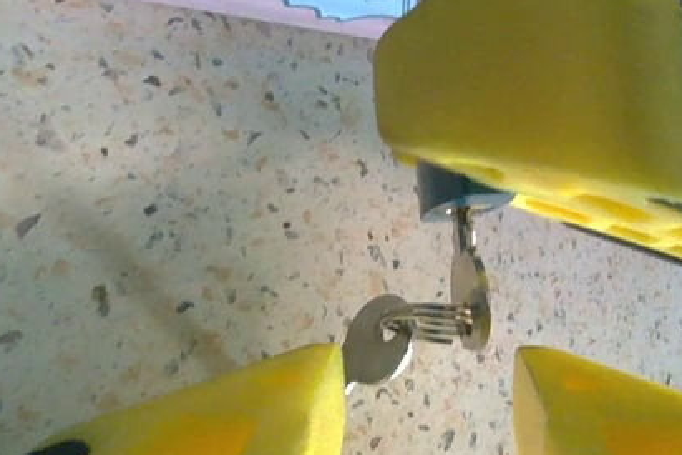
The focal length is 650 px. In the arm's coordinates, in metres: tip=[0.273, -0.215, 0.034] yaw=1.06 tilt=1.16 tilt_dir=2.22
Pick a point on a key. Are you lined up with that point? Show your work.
Key: at (365, 334)
Where the gripper would land if lowered vertically: (428, 384)
Error right in the picture ≈ 0.004 m
Error up in the picture ≈ 0.011 m
Picture right, in the arm's axes = (cos(yaw), sin(yaw)) = (cos(1.06), sin(1.06)) = (0.489, 0.872)
Picture up, in the arm's axes = (-sin(yaw), cos(yaw)) = (-0.872, 0.489)
Move = error right * picture right + error up * picture up = 0.004 * (0.489, 0.872) + 0.011 * (-0.872, 0.489) = (-0.008, 0.009) m
New position = tip + move = (0.273, -0.215) + (-0.008, 0.009) = (0.265, -0.206) m
Length of the move = sqrt((-0.008)^2 + 0.009^2) = 0.012 m
Lined up (within 0.02 m)? 0.012 < 0.02, so yes
